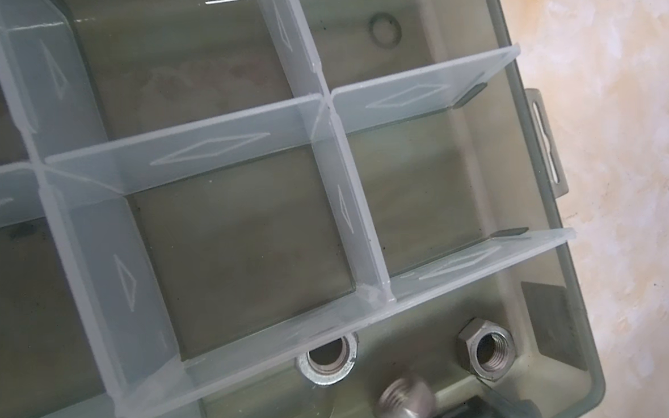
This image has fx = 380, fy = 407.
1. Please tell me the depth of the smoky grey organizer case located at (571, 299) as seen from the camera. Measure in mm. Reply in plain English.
Roughly 134 millimetres.
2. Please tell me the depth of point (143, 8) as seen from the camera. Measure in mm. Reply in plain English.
Roughly 165 millimetres.
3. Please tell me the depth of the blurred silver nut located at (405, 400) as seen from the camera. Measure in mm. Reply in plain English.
Roughly 155 millimetres.
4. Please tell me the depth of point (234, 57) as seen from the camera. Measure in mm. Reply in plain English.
Roughly 168 millimetres.
